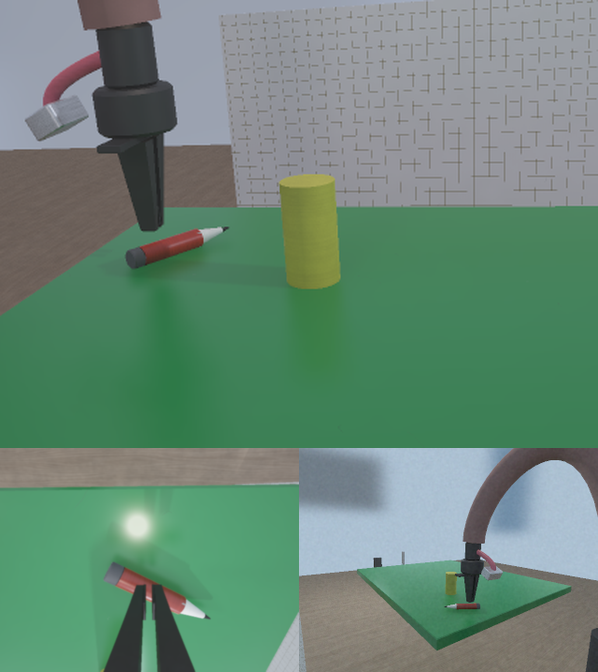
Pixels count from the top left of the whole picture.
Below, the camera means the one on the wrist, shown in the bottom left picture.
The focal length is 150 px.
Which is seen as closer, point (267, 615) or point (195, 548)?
point (195, 548)

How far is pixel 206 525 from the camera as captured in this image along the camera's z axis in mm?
120

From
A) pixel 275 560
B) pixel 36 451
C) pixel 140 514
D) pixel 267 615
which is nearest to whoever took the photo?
pixel 140 514

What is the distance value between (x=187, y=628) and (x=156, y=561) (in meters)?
0.092

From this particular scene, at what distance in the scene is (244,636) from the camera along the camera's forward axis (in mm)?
180

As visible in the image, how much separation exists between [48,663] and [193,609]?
0.192 meters

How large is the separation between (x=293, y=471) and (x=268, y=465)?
0.141m

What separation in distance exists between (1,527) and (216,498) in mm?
163

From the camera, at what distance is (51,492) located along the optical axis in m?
0.106

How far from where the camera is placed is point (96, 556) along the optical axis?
128 millimetres

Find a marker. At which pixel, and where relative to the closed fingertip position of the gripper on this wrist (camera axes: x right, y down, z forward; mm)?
(132, 579), offset (-13, -9, 9)

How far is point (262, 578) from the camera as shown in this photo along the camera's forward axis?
0.144 m

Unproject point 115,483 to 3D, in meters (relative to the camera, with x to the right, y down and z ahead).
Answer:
(-0.172, -0.390, 0.771)

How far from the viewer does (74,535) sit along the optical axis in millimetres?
120

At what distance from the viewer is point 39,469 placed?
0.731m

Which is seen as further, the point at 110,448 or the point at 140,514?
the point at 110,448

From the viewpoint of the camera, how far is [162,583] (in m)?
0.142

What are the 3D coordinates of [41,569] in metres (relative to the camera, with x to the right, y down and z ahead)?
(-0.094, 0.008, 0.131)
